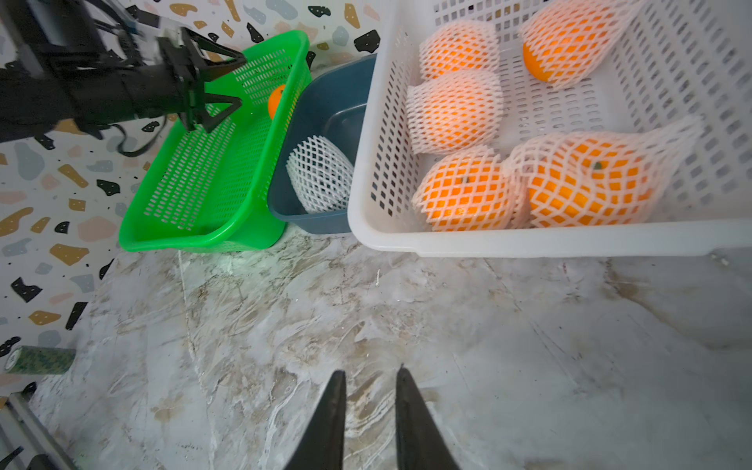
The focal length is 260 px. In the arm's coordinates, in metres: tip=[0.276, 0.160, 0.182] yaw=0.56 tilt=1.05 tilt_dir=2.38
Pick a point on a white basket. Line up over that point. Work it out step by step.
White basket: at (675, 71)
Where the gripper would land: (447, 395)
Offset right in the image ≈ 0.212 m
Offset up in the image ≈ 0.203 m
Image right, in the arm's axes = (cos(yaw), sin(yaw)) = (cos(0.56), sin(0.56)) = (0.847, 0.531)
Image up, in the arm's axes = (-sin(yaw), cos(yaw)) = (-0.531, 0.847)
Move = offset right × image right + offset up × image up = 0.212 × (0.847, 0.531) + 0.203 × (-0.531, 0.847) = (0.072, 0.285) m
New position = tip + move = (0.276, 0.160) + (0.072, 0.285) = (0.348, 0.445) m
Distance to move = √(0.072² + 0.285²) = 0.294 m
Already lined up (within 0.02 m)? 0.294 ≥ 0.02, so no
